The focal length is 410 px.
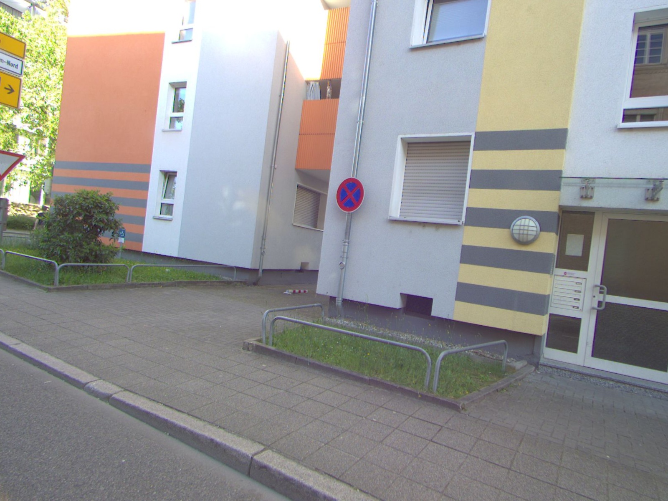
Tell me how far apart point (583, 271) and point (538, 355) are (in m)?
1.33

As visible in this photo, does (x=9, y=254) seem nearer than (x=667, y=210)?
No

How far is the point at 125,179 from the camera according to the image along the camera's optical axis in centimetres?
1467

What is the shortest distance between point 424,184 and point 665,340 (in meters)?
3.95

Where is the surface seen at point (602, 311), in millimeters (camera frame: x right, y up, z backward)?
(3692, -805, -5478)

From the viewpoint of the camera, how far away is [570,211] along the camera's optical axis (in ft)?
19.1

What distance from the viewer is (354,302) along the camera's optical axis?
738 centimetres

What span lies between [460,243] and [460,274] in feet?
1.46

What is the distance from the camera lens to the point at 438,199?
22.2ft

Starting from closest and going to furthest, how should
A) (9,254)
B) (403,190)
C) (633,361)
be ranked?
1. (633,361)
2. (403,190)
3. (9,254)

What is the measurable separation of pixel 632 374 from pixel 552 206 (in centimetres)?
242

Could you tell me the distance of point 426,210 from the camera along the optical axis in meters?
6.89

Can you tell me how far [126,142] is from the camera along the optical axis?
1473 centimetres

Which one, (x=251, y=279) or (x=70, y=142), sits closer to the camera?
(x=251, y=279)

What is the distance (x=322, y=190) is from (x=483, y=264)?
970 cm

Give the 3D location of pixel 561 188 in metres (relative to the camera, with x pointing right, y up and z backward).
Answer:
(3.11, 0.81, -5.52)

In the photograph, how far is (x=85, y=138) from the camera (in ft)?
51.7

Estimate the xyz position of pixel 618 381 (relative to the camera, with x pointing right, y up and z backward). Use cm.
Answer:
(366, -162, -508)

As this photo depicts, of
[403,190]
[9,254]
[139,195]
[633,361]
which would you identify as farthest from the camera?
[139,195]

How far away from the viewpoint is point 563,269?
5.85 m

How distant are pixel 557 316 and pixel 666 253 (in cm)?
261

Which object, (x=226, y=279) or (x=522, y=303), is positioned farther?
(x=226, y=279)

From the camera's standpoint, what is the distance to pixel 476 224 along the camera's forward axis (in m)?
6.10
